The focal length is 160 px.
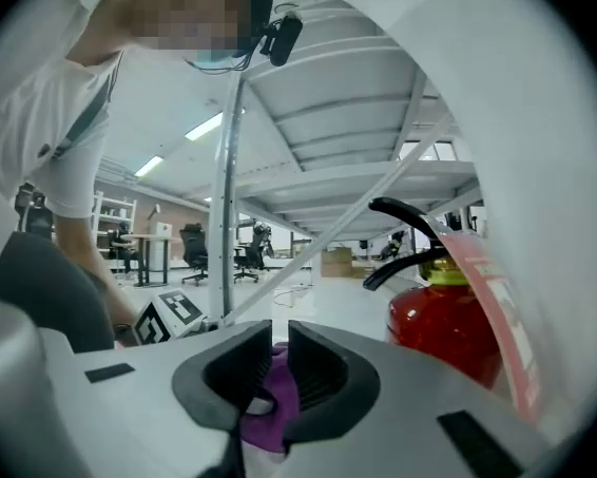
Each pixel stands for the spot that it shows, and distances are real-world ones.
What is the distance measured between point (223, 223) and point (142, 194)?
186.82 inches

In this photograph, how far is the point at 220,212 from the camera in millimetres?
288

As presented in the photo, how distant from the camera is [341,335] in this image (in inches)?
3.24

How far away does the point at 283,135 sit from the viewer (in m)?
0.676

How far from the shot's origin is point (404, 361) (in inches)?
2.09

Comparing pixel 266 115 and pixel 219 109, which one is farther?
pixel 219 109

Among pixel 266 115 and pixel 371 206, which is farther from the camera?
pixel 266 115

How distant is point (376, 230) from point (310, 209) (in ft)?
2.542

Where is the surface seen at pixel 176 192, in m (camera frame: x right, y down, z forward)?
(-3.447, -1.362, 3.693)

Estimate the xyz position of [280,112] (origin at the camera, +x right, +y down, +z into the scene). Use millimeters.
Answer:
(-64, -512, 542)

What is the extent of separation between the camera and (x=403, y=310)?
0.127 m

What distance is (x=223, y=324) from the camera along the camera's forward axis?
26.2cm

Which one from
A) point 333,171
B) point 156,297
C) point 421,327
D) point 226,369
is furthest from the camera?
point 333,171

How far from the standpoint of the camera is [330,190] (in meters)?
0.408

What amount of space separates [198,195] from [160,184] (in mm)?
1172

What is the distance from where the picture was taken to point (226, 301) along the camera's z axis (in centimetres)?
28.0

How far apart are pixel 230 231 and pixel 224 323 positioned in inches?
7.22

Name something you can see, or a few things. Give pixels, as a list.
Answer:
- cloth (282,398)
